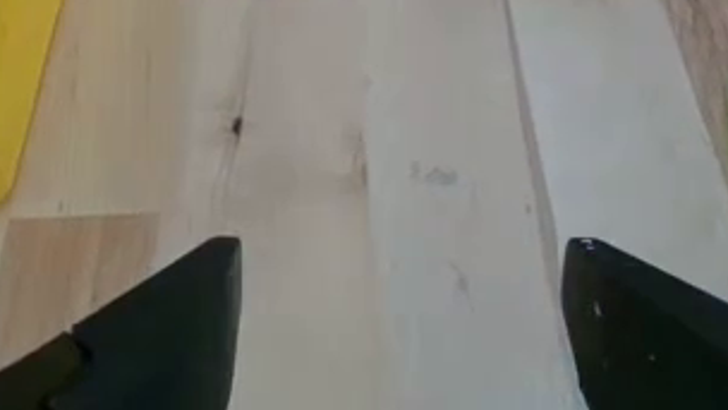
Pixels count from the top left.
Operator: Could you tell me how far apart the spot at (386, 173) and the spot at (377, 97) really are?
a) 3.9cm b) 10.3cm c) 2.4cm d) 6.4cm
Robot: c
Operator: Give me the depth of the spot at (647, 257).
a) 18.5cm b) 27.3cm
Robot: a
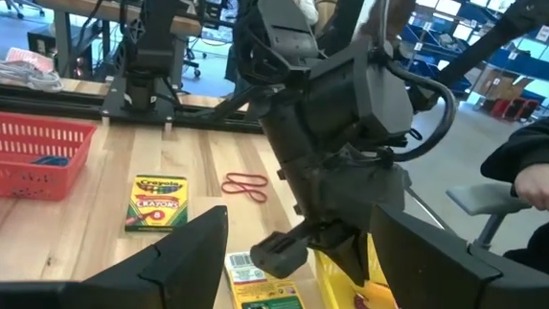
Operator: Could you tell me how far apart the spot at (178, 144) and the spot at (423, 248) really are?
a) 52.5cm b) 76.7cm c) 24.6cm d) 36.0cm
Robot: a
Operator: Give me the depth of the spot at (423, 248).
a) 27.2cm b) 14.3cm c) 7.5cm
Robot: c
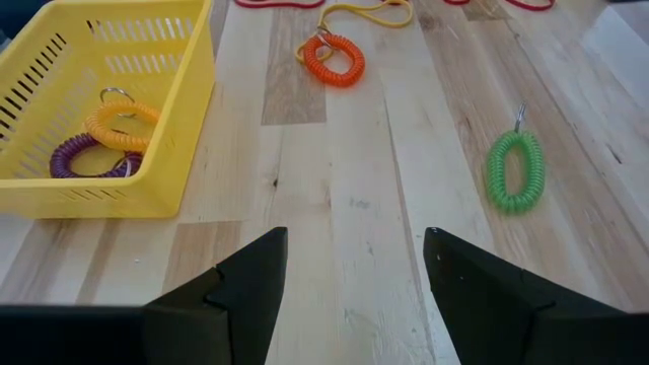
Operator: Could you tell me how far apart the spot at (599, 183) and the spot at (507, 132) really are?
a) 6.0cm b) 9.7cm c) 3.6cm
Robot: a
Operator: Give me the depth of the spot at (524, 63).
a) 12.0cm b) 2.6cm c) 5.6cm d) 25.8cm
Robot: d
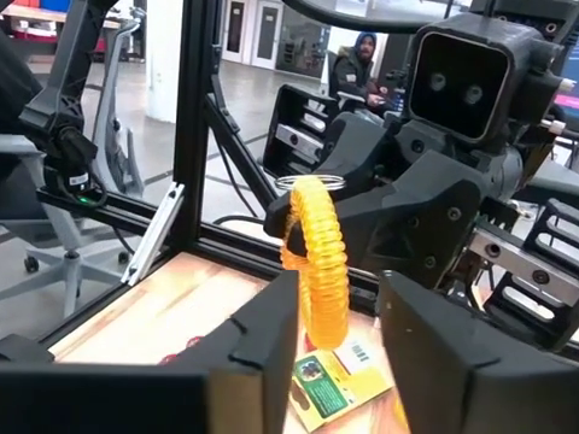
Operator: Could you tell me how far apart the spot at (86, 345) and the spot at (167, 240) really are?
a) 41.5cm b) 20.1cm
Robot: b
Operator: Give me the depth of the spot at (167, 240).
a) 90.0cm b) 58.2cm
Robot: b
